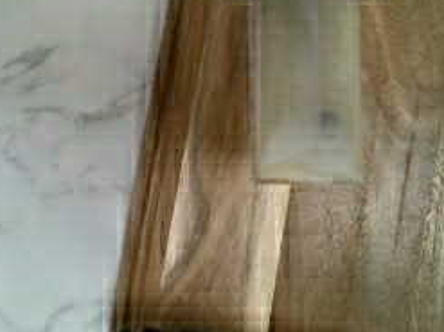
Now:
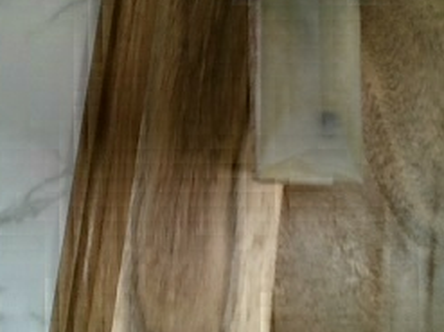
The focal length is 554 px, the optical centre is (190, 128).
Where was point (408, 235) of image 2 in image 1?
[394, 134]
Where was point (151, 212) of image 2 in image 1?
[209, 113]
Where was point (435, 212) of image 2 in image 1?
[415, 118]
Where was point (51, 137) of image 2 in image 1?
[133, 59]
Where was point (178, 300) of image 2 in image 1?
[226, 175]
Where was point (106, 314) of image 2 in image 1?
[173, 184]
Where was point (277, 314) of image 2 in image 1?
[297, 187]
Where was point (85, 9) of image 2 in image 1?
out of view
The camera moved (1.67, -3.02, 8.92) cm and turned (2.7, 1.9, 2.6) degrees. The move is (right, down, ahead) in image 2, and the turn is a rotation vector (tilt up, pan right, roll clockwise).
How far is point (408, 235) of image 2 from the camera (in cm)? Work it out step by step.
In image 1: (394, 134)
Lens distortion: small
Without the rotation = (394, 134) rotated by (-2.7, -1.9, -2.6) degrees = (374, 151)
Shift in y = 151 - 235 = -84 px
Pixels from centre = 151 - 128 = 23 px
Depth = (focal length · move down - pixels from centre · move ahead) / shift = (554 · (-3.02) - 23 · 8.92) / (-84) = (-1673.08 - 205.16) / (-84) = -1878.24 / (-84) = 22.4 cm
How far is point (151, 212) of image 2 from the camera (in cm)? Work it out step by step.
In image 1: (209, 113)
Lens distortion: small
Without the rotation = (209, 113) rotated by (-2.7, -1.9, -2.6) degrees = (191, 139)
Shift in y = 139 - 212 = -73 px
Pixels from centre = 139 - 128 = 11 px
Depth = (focal length · move down - pixels from centre · move ahead) / shift = (554 · (-3.02) - 11 · 8.92) / (-73) = (-1673.08 - 98.12) / (-73) = -1771.2 / (-73) = 24.3 cm
